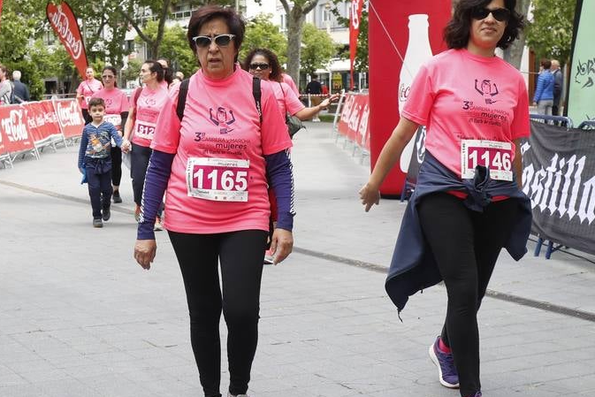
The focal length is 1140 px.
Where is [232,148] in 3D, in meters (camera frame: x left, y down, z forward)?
(0.27, -0.21, 4.76)

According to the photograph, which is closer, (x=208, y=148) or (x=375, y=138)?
(x=208, y=148)

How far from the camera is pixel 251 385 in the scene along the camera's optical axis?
5752 millimetres

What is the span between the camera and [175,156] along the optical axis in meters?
4.88

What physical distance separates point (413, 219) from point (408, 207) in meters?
0.06

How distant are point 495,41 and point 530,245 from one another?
17.9ft

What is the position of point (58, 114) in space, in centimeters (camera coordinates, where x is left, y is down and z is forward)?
(604, -213, 2864)

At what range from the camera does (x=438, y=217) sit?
505cm

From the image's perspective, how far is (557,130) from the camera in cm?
984

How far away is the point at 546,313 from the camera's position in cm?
764

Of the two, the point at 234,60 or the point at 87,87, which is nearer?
the point at 234,60

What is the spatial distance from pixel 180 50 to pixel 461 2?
69828 millimetres

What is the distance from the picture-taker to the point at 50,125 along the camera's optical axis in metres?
27.1

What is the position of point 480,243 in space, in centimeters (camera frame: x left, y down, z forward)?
(-82, 20, 520)

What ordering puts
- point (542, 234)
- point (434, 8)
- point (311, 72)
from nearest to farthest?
point (542, 234) < point (434, 8) < point (311, 72)

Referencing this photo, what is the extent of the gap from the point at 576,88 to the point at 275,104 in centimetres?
615

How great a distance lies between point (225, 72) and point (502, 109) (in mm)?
1247

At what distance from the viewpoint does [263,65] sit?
9074 mm

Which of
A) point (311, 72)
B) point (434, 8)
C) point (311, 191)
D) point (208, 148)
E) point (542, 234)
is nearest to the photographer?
point (208, 148)

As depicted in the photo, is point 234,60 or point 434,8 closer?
point 234,60

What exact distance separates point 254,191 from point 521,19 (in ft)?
4.80

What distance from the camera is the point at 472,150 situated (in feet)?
16.5

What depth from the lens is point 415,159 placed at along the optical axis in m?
13.0
